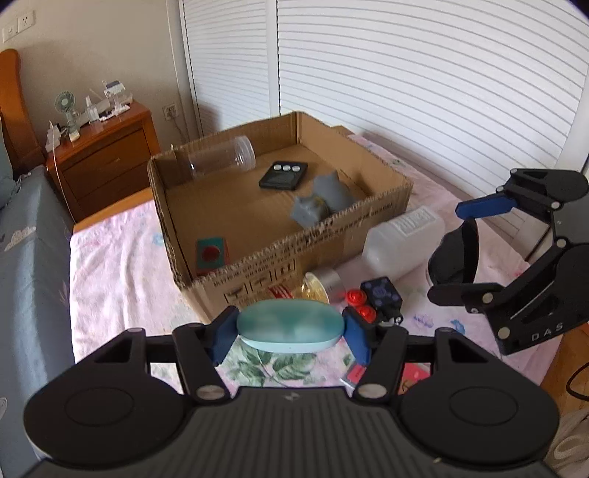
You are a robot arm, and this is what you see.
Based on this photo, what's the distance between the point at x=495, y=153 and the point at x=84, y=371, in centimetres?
58.4 centimetres
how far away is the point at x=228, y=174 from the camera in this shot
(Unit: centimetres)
38.9 centimetres
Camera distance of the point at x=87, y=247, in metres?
0.319 metres
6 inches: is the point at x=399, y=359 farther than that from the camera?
Nope
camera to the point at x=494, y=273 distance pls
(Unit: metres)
0.274 metres
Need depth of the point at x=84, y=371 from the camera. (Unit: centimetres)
5.6 centimetres
